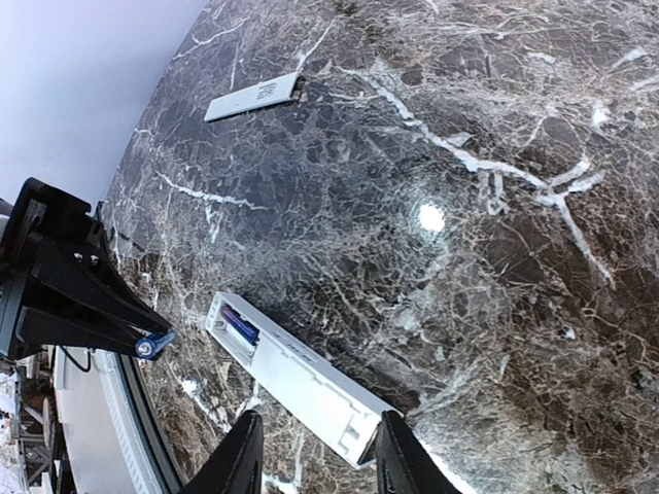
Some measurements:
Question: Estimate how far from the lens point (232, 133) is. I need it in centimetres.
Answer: 32.4

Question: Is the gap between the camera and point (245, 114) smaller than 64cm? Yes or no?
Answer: Yes.

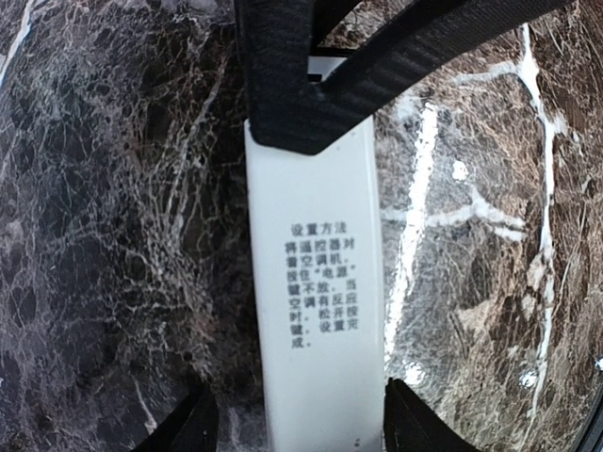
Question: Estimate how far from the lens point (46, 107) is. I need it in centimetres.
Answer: 8.9

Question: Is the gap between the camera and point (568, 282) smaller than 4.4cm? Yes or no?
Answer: No.

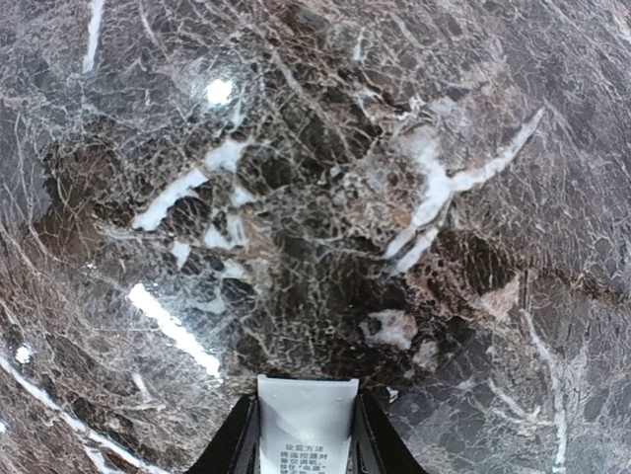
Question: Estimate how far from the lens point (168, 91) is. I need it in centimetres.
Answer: 8.5

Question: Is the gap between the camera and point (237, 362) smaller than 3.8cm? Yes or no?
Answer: No.

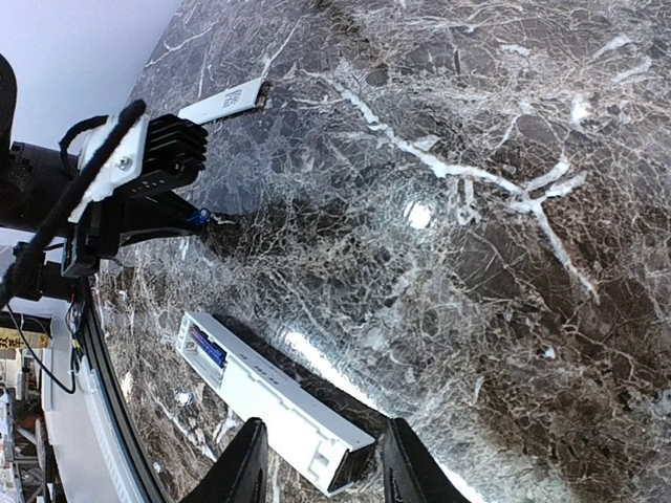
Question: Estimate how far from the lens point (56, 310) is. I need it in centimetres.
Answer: 65.9

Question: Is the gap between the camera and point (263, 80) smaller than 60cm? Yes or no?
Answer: Yes.

